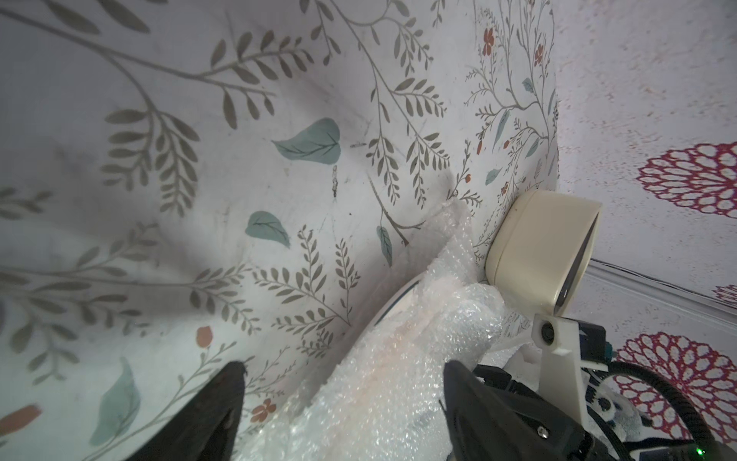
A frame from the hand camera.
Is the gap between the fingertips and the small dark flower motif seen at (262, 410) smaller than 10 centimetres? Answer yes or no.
yes
